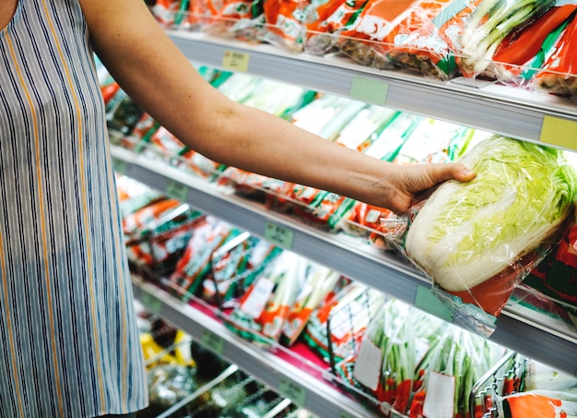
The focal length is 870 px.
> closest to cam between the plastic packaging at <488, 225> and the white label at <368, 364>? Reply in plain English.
Going with the plastic packaging.
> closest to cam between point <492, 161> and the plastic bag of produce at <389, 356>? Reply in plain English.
Going with point <492, 161>.
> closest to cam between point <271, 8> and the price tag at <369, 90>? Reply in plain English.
Going with the price tag at <369, 90>.
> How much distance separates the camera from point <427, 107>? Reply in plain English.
About 1.46 metres from the camera.
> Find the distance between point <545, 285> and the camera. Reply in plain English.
1.44 metres.
